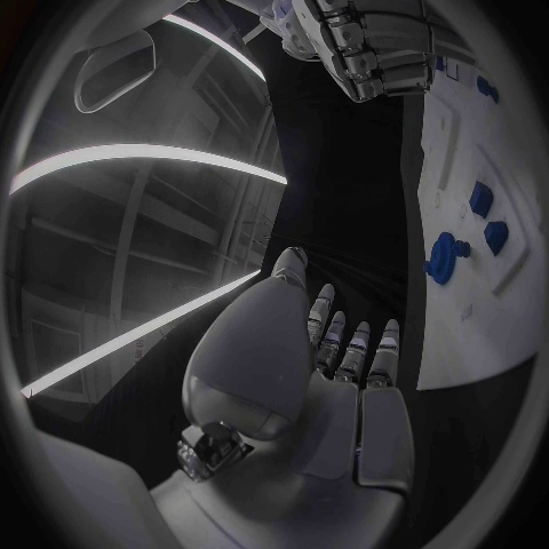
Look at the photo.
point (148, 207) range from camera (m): 1.496
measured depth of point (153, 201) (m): 1.540
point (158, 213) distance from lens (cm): 161.9
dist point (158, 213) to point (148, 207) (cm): 15.4
